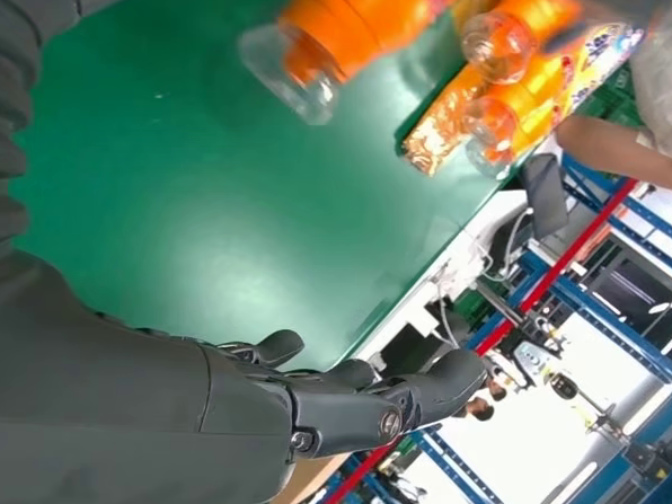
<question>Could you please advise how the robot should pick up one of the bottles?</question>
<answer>Grip it gently around its body.</answer>
<question>In terms of depth, which comes first from the camera: the orange bottle @ <333, 32> or pixel <416, 47>?</question>
<answer>orange bottle @ <333, 32></answer>
<question>What's the length of the vector from pixel <416, 47> to pixel <359, 44> in m? A rough figure will do. Just the number.</question>
<answer>0.17</answer>
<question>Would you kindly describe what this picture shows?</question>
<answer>A dark robotic hand reaches over a green tabletop holding orange bottles and shiny packets, with blue racks and people in a workspace behind it.</answer>
<question>Estimate how far the orange bottle @ <333, 32> lies from pixel <297, 38> in the physical scene. Answer in m. A rough figure will do. Just the number.</question>
<answer>0.02</answer>
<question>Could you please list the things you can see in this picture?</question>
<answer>There are orange bottles with clear caps, shiny packets, a green table, a dark robotic hand, blue metal racks with a red rail, and some people in the background.</answer>
